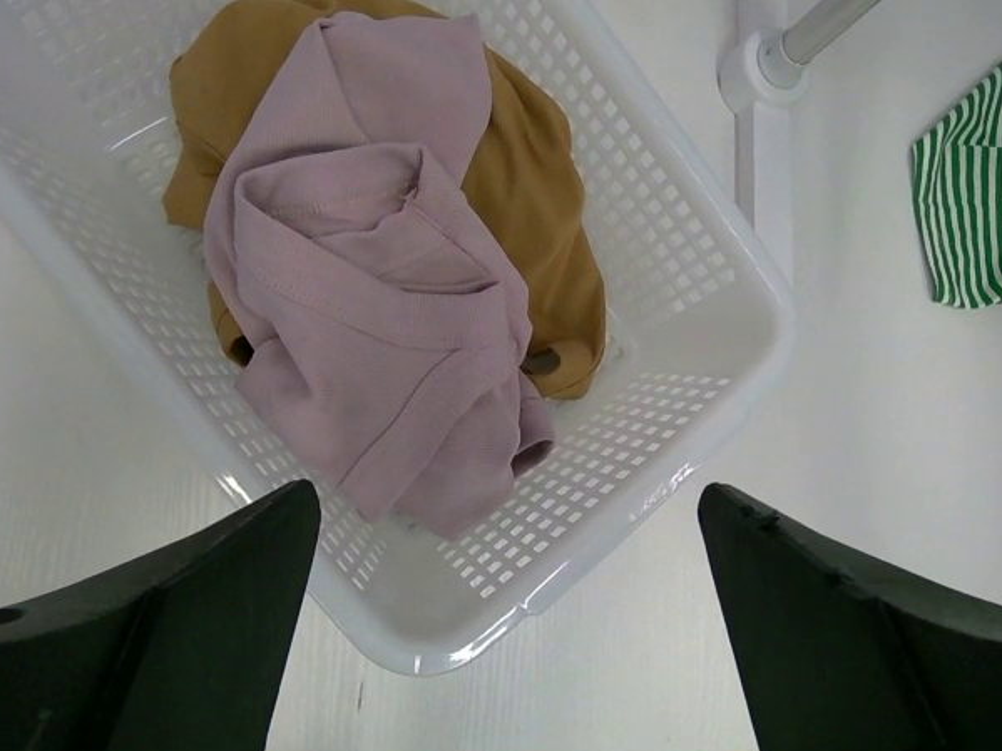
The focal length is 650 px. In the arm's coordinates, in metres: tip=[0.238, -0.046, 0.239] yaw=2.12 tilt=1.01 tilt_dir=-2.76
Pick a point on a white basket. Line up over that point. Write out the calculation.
White basket: at (79, 132)
Spot straight below the gripper: (430, 490)
Offset right in the picture ≈ -0.172 m
Offset up in the picture ≈ 0.172 m
Picture right, in the arm's axes = (cos(yaw), sin(yaw)) = (cos(2.12), sin(2.12)) = (-0.522, 0.853)
Picture up, in the arm's axes = (-sin(yaw), cos(yaw)) = (-0.853, -0.522)
Move = offset right × picture right + offset up × picture up = -0.172 × (-0.522, 0.853) + 0.172 × (-0.853, -0.522) = (-0.057, -0.236) m
Goal = tip + move = (0.238, -0.046) + (-0.057, -0.236) = (0.181, -0.282) m
Distance to move = √((-0.057)² + (-0.236)²) = 0.243 m
Lined up to begin with (within 0.02 m)? 0.243 ≥ 0.02, so no
